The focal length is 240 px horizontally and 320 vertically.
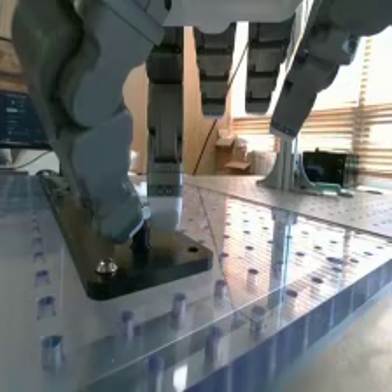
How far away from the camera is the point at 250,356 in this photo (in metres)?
0.082

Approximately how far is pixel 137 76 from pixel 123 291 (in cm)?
291.4

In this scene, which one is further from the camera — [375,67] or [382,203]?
[375,67]

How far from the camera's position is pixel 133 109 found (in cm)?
273.2

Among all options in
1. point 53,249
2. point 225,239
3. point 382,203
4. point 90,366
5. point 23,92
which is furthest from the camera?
point 23,92

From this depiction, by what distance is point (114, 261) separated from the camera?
0.115 m

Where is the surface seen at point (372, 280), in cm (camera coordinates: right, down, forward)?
(10.7, 4.0, 14.7)

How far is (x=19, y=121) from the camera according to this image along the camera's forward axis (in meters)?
0.915

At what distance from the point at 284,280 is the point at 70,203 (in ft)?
0.614

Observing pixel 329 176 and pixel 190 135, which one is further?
pixel 190 135

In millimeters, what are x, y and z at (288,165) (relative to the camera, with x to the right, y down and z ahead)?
(185, -47, 497)

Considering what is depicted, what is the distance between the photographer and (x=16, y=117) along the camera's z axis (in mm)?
910

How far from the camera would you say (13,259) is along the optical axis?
0.128 metres

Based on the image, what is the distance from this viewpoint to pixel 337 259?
160mm

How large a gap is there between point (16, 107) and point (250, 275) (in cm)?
110.3

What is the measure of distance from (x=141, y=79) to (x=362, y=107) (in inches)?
92.73

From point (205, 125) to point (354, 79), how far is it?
1779 mm

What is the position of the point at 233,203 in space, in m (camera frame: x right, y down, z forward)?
(0.046, 0.009, 0.314)

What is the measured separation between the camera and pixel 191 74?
3.219 meters

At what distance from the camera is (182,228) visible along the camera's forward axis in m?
0.201

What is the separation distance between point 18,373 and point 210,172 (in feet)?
11.304

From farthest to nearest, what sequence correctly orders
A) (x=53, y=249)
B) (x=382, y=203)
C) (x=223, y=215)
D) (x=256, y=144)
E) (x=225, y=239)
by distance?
(x=256, y=144) → (x=382, y=203) → (x=223, y=215) → (x=225, y=239) → (x=53, y=249)

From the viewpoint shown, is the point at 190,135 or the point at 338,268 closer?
the point at 338,268
